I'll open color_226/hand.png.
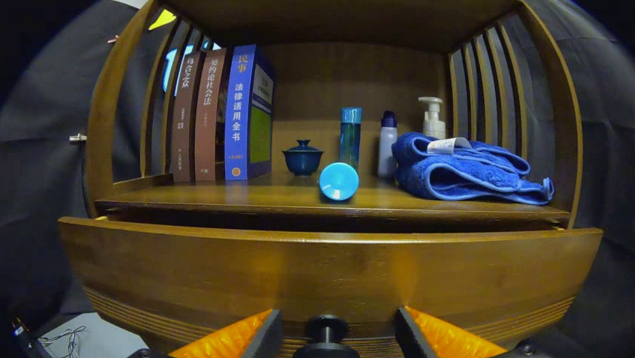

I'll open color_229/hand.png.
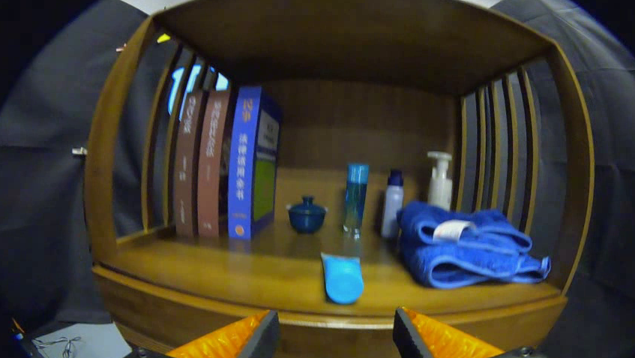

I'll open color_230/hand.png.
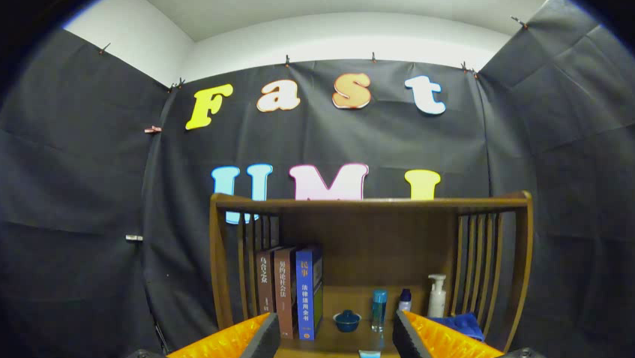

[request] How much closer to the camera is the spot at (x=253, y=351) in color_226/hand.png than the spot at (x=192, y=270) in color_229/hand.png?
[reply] 133 mm
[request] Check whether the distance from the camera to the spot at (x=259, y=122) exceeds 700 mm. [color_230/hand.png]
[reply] yes
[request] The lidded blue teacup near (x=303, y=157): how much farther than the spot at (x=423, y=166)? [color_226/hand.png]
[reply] about 186 mm
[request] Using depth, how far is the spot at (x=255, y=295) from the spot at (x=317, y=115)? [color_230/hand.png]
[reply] about 960 mm
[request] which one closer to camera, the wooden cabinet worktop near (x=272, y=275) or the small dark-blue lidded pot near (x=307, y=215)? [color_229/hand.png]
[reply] the wooden cabinet worktop
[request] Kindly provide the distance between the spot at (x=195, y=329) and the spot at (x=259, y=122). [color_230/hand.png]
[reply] about 1244 mm
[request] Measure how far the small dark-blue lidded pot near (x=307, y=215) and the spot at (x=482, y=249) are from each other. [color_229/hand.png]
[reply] about 265 mm
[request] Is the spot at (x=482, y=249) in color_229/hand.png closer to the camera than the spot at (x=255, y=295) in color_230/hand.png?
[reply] yes
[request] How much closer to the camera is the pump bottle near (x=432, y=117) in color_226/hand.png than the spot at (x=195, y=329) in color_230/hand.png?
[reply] 492 mm
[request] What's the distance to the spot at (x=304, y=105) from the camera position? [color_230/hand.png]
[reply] about 1203 mm
